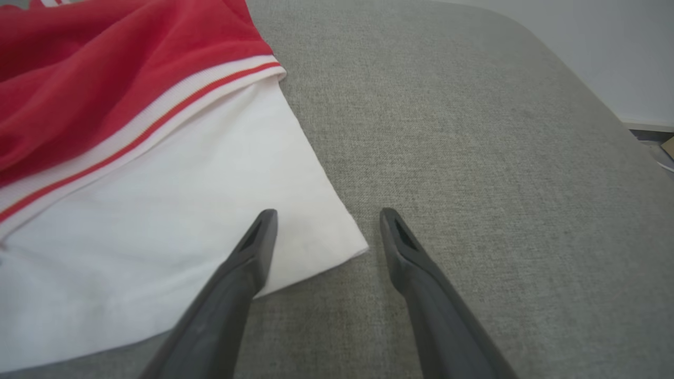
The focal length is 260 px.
<question>Along the viewing direction, how far away is pixel (448, 185)?</question>
<answer>129 millimetres</answer>
<question>How far is pixel (415, 195) from where the picture was taken?</question>
<answer>123 millimetres</answer>
<question>Quick one: depth of pixel (441, 297)?</question>
<answer>67 millimetres</answer>
<question>Which one is more in the foreground, pixel (82, 231) or pixel (426, 106)?</question>
<answer>Pixel (82, 231)</answer>
<question>i need the depth for pixel (224, 160)</question>
<answer>116 millimetres</answer>
